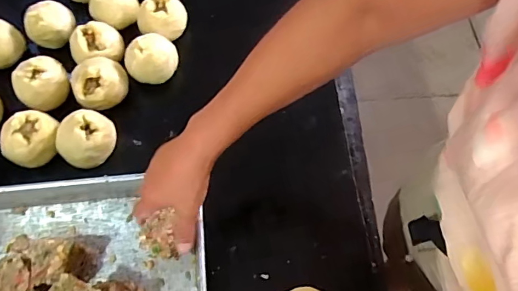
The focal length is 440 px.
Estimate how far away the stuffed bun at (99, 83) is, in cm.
63.9
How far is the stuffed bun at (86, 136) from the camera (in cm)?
59.3
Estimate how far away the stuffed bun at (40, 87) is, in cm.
64.3
